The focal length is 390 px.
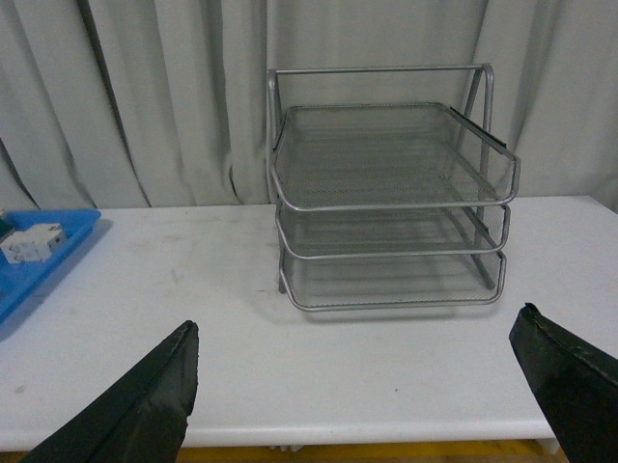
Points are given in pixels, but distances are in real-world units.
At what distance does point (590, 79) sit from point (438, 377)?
0.544 m

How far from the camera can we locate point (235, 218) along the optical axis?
0.707 metres

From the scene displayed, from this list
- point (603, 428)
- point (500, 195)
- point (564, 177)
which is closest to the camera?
point (603, 428)

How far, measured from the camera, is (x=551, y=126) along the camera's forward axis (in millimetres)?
622

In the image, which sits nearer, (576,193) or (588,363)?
(588,363)

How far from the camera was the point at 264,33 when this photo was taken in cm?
58.3

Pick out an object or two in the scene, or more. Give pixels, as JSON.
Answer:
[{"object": "silver three-tier wire rack", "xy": [387, 192]}]

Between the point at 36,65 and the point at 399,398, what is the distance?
0.698m

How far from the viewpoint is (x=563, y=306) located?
0.492 metres

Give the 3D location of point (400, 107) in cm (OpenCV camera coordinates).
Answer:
(15.6, -22.2, 66.0)

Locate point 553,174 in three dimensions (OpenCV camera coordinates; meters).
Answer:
(0.452, -0.115, 0.705)

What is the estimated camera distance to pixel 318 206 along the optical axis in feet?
1.279

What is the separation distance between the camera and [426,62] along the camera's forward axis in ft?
2.035

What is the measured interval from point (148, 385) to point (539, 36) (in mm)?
714

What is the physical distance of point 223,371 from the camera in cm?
41.7

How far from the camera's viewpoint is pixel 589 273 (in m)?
0.547

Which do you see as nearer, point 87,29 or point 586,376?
point 586,376

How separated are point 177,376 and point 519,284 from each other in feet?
1.823
